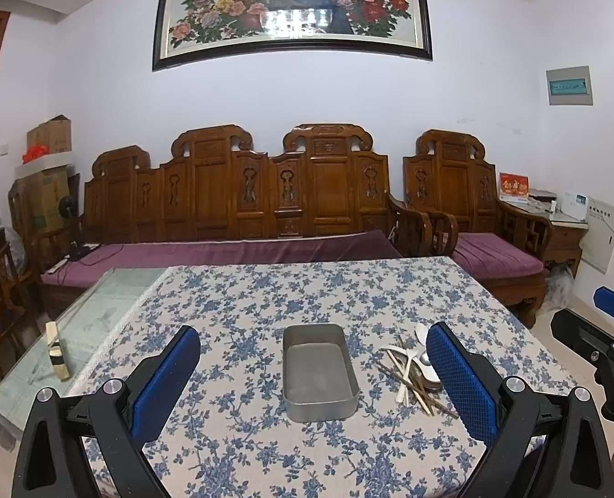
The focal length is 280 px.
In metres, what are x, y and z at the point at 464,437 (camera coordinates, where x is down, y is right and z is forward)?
(0.307, 0.253, 0.323)

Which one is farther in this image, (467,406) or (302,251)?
(302,251)

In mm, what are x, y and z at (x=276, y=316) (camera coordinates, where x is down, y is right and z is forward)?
(171, -79, 696)

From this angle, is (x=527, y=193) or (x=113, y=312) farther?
(x=527, y=193)

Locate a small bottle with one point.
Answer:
(57, 355)

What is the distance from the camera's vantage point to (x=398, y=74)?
142.0cm

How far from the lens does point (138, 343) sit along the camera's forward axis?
56.1cm

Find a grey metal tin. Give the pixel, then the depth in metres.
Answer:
(318,372), 0.505 metres

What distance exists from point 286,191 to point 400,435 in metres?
1.408

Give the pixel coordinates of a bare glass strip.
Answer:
(86, 324)

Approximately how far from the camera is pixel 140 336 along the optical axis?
0.586 metres

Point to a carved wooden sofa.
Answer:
(240, 211)

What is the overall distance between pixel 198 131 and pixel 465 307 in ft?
5.386

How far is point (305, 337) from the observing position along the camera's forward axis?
0.580 meters

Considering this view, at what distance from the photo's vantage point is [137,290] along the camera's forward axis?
80.4cm

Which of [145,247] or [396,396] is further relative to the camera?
[145,247]

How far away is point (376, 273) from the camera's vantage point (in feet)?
2.962

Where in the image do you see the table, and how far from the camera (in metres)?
(268, 302), 0.757 metres

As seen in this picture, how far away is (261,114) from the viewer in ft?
4.956

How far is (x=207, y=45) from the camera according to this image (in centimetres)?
132.6

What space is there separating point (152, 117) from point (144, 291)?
1297mm

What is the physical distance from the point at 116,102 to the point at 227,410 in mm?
2039
